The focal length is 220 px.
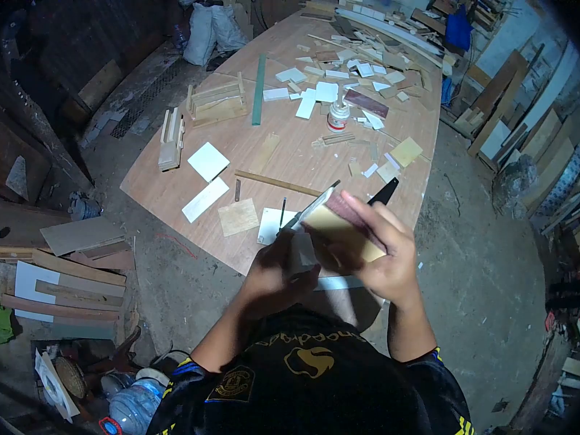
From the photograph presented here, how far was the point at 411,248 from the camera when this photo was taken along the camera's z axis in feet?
0.684

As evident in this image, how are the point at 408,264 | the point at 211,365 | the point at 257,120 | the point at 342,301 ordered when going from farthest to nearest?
1. the point at 257,120
2. the point at 342,301
3. the point at 211,365
4. the point at 408,264

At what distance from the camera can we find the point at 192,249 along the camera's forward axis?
1495 mm

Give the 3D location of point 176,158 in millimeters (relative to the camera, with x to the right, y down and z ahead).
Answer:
(-461, -247, 808)

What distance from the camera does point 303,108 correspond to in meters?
0.904

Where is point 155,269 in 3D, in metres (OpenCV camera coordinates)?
(-1.019, 0.392, 1.440)

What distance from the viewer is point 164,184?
2.692ft

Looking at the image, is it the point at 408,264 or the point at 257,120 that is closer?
the point at 408,264

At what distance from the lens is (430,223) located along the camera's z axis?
1591mm

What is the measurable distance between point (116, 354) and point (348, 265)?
179.8cm

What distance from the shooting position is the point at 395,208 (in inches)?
30.96

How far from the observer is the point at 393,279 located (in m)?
0.216

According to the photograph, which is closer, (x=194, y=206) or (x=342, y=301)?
(x=342, y=301)

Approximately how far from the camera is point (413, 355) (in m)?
0.287

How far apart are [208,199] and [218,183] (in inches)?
2.71

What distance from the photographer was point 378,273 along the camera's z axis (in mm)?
224

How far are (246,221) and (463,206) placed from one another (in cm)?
200.7

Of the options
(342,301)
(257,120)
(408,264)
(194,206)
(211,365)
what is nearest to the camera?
(408,264)

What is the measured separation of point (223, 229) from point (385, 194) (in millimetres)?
622

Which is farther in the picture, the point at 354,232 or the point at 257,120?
the point at 257,120

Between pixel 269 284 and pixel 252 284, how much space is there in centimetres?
2.7

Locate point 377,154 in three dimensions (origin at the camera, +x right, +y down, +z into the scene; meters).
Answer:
(0.365, -0.265, 0.855)

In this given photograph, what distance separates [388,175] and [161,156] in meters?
0.919
